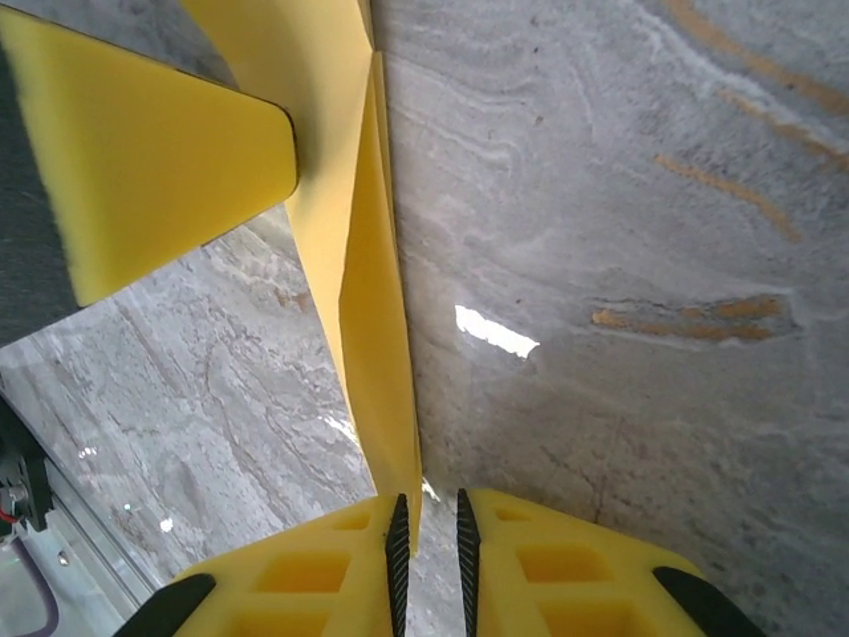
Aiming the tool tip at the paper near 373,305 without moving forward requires 0.01 meters left and 0.03 meters up.
